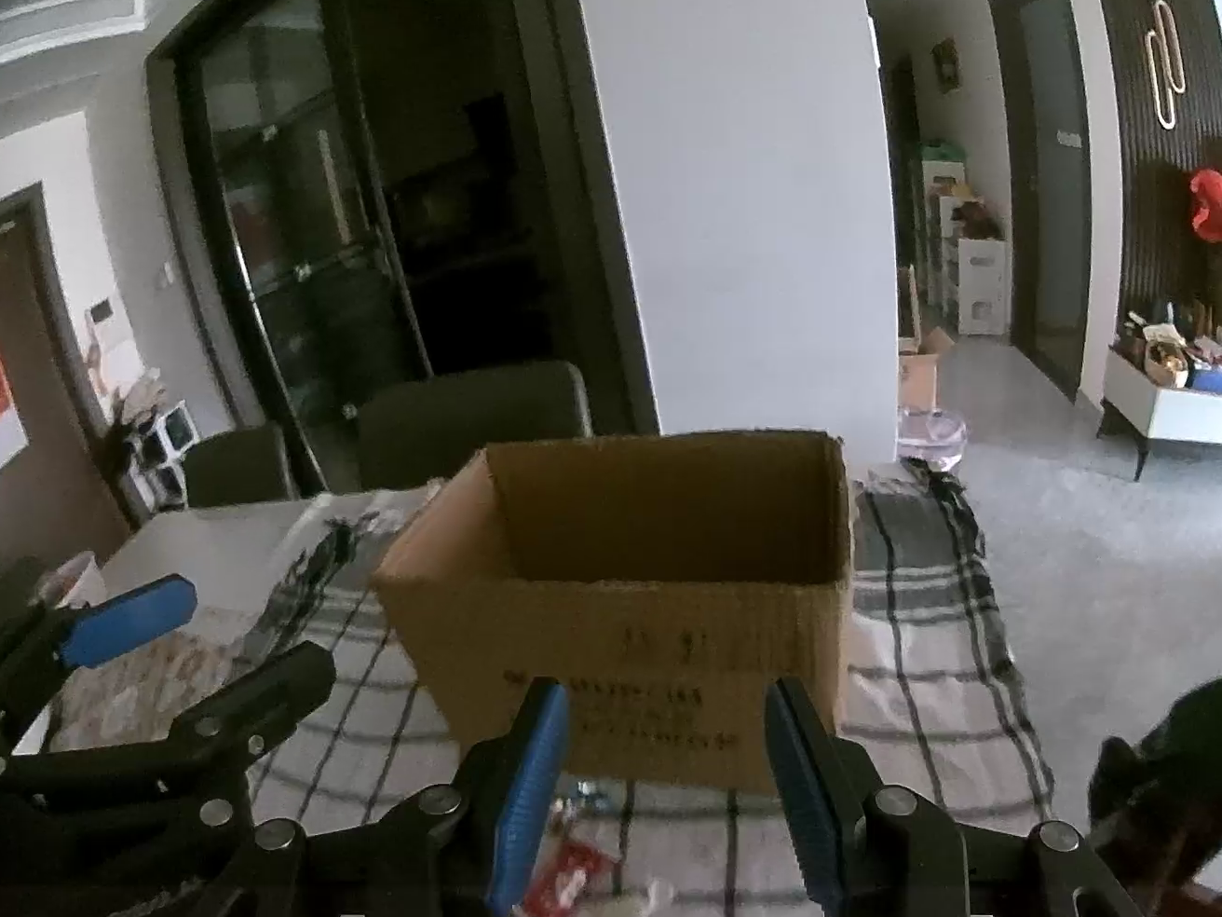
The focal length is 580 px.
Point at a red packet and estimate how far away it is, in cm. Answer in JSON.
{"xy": [577, 864], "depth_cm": 26.0}
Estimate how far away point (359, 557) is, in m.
0.564
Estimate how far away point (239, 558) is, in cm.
62.9
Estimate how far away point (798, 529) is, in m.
0.351
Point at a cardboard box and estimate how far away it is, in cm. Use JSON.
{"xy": [582, 523], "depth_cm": 38.4}
